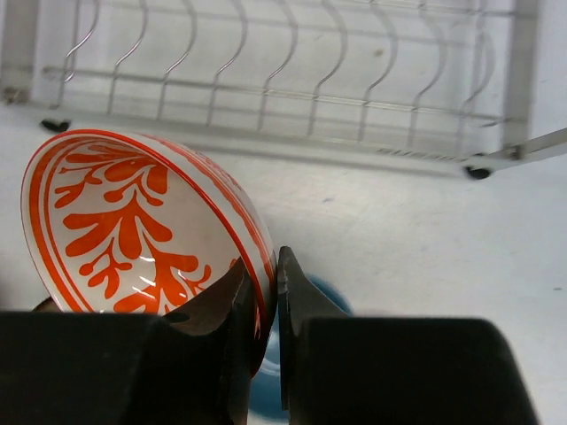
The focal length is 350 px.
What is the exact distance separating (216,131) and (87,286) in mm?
185

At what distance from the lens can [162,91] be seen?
1.011ft

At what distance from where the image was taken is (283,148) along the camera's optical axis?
0.31m

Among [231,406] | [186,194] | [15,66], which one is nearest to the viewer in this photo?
[231,406]

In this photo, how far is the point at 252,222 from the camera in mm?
121

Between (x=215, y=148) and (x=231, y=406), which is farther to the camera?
(x=215, y=148)

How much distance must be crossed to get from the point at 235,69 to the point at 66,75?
0.495ft

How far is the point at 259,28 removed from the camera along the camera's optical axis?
1.020ft

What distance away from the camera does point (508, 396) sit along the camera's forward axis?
3.0cm

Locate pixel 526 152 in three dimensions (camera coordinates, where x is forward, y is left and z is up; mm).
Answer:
(237, -168, 45)

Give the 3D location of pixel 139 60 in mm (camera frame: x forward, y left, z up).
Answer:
(309, 130, 141)

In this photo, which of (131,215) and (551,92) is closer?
(131,215)

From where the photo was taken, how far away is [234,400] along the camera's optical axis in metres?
0.08

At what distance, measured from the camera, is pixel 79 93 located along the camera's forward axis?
307mm

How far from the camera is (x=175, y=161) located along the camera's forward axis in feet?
0.38

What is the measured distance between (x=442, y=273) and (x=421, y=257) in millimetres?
24

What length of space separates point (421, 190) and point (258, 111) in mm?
162

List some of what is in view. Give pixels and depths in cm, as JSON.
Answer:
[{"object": "red-and-white bowl", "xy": [133, 221], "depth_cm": 16.6}]
